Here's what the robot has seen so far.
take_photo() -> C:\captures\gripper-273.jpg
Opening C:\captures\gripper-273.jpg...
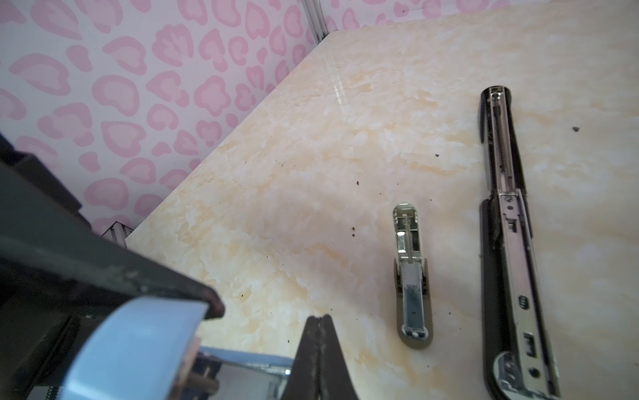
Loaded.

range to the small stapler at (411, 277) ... 187 millimetres
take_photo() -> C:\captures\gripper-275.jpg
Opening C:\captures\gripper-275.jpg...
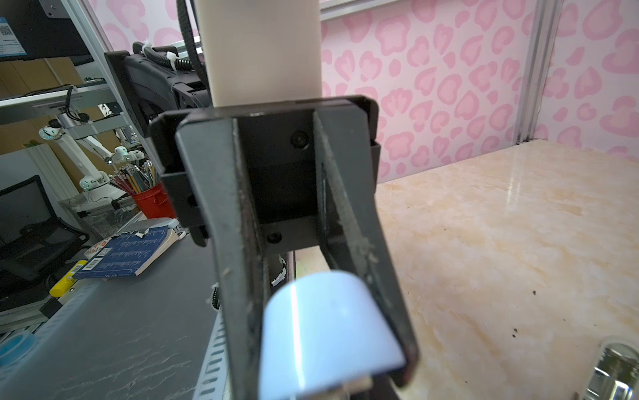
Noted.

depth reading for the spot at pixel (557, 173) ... 473 millimetres
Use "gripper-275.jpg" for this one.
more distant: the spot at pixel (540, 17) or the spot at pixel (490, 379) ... the spot at pixel (540, 17)
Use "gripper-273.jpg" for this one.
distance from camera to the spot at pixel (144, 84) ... 472 millimetres
